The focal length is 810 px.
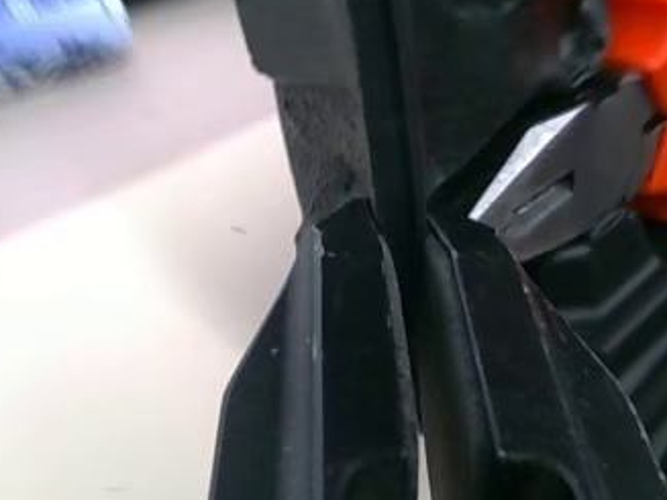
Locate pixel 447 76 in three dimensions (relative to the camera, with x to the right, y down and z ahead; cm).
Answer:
(1.4, -2.2, 10.1)

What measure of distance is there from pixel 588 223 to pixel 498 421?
0.074 m

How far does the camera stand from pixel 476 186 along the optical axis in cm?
10.6

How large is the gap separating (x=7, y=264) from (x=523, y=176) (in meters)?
0.174

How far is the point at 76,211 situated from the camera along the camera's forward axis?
255 millimetres

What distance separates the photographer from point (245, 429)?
0.065 metres

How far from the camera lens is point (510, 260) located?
3.16 inches

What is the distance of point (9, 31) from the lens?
34.4cm

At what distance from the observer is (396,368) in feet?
0.218

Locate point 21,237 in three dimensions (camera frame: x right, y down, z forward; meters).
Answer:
(-0.096, -0.004, 0.246)

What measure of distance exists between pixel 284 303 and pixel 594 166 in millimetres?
70

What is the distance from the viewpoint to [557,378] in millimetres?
68

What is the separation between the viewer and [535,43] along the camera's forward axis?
0.114 m

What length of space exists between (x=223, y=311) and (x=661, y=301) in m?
0.103

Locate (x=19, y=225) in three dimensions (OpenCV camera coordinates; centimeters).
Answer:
(-9.9, -0.8, 25.3)

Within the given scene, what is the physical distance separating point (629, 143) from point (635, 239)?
0.069 feet

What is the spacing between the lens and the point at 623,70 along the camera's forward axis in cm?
12.8
